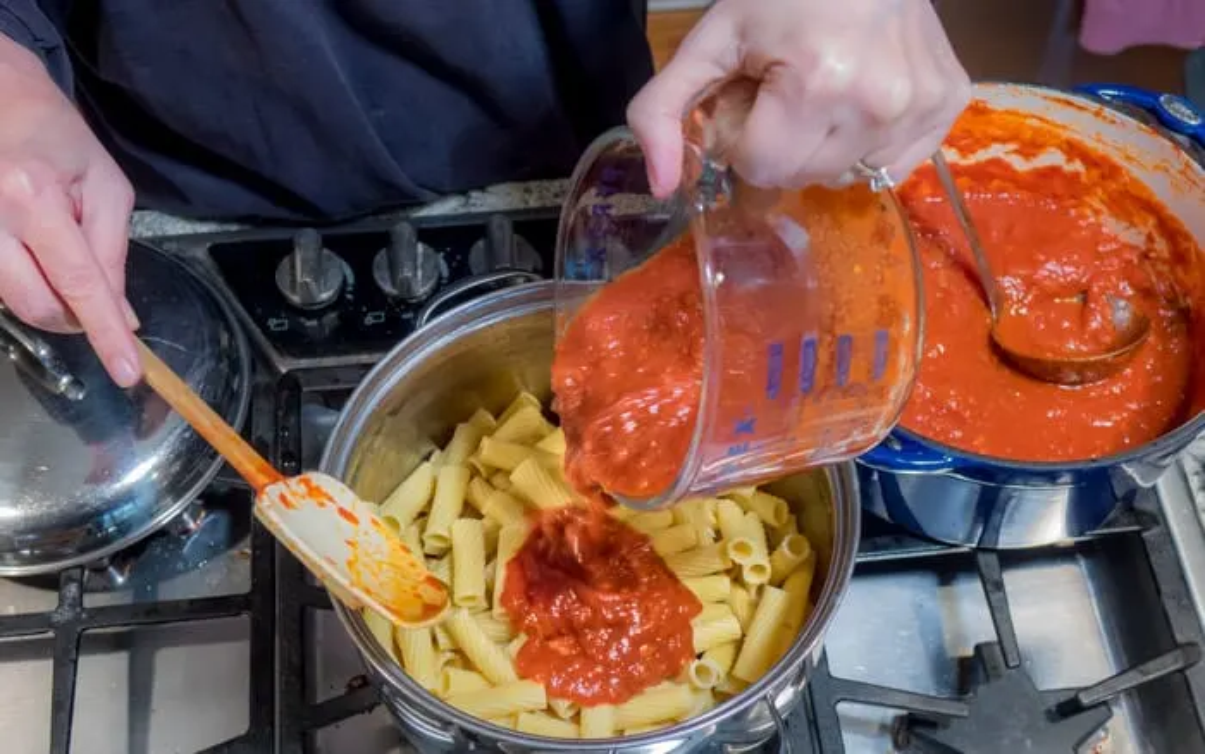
[request] Which of the two, the orange silicone spatula located at column 317, row 520 or the metal ladle located at column 1045, row 362, is further from the camera?
[reply] metal ladle
[request] Tell me how far into the scene the glass measuring pitcher located at column 756, row 307 sits, measured from the camera. In millimetres, please. Number only.
[reply] 729
[request] Please tell me the depth of the spot at column 512, row 126 as seen from the camera. In millimetres, please. Number only.
[reply] 969
[request] How far away does the spot at column 883, row 131 sit from the point where this was shot? In millimetres, please. Number only.
[reply] 739
